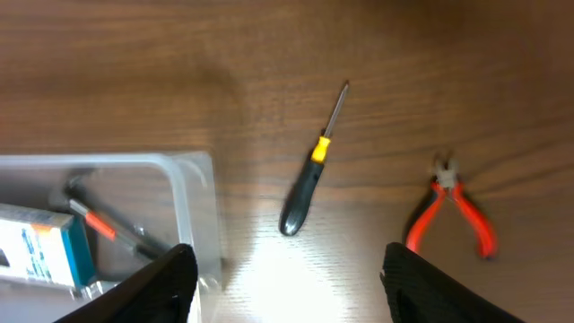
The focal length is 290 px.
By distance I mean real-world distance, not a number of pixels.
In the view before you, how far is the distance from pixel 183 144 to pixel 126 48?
0.105 meters

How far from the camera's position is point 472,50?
247 mm

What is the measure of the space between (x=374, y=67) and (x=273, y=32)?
0.314 ft

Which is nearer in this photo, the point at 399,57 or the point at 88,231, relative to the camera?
the point at 399,57

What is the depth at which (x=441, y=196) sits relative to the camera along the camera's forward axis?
0.850 feet

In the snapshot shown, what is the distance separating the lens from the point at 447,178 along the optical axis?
25.8cm

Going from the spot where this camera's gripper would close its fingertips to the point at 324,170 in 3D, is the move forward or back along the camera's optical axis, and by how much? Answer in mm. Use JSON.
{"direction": "forward", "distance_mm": 182}

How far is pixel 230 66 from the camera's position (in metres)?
0.269

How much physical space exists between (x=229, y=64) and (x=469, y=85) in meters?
0.214

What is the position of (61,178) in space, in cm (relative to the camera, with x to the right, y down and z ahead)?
(-23.6, 1.9, 30.5)

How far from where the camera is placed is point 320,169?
0.859 feet

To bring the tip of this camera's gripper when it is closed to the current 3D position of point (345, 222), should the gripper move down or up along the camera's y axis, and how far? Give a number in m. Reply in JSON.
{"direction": "down", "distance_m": 0.026}

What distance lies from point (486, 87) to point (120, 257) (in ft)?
1.300

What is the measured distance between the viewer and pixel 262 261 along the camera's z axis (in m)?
0.298

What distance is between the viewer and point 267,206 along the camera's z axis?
288 millimetres

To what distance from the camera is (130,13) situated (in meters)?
0.270

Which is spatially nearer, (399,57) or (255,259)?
(399,57)

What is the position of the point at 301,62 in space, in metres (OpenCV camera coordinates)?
(0.016, -0.088, 0.262)

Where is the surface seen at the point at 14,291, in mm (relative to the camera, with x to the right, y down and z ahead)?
(-312, 151, 335)

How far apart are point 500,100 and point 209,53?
0.860ft

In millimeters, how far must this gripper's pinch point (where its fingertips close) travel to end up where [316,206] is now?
191

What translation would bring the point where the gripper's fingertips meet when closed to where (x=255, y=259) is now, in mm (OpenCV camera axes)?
(-30, 67, 204)

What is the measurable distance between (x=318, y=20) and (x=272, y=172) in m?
0.144

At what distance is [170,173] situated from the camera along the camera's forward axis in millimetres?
292

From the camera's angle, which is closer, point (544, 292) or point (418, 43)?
point (418, 43)
